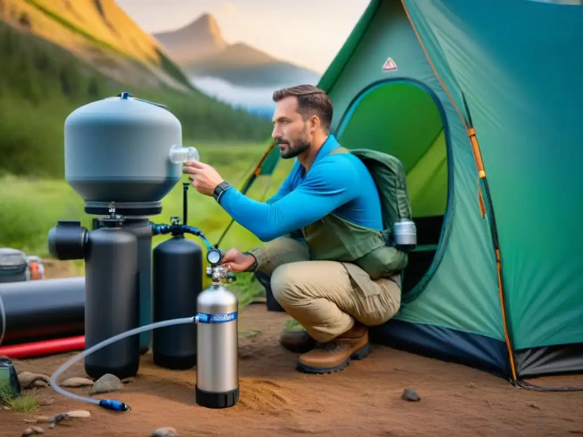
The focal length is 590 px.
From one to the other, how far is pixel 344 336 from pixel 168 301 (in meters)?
0.97

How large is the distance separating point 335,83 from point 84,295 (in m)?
2.17

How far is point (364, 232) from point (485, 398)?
3.34 feet

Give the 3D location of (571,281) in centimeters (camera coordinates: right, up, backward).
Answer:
(146, -33, -308)

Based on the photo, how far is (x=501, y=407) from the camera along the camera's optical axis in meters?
2.56

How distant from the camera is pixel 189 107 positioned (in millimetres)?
10969

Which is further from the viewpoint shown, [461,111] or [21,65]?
[21,65]

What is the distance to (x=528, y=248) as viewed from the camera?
3.04m

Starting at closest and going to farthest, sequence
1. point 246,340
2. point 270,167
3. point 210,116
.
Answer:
point 246,340 → point 270,167 → point 210,116

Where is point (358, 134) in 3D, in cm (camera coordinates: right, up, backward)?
(48, 60, -421)

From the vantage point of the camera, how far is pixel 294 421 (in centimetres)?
237

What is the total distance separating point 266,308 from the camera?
4816 millimetres

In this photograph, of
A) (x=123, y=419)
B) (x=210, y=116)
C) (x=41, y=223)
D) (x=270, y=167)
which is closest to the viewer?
(x=123, y=419)

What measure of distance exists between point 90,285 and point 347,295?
129 centimetres

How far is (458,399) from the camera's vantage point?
2.69m

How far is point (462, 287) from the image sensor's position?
3172mm

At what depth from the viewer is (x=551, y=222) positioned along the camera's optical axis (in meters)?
3.10

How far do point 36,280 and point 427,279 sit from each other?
7.59 feet

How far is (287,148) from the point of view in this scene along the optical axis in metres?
3.22

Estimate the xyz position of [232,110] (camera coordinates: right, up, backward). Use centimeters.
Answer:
(-113, 205, -1123)

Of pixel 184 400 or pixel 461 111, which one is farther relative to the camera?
pixel 461 111

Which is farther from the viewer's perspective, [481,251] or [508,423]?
[481,251]

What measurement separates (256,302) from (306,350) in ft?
5.21
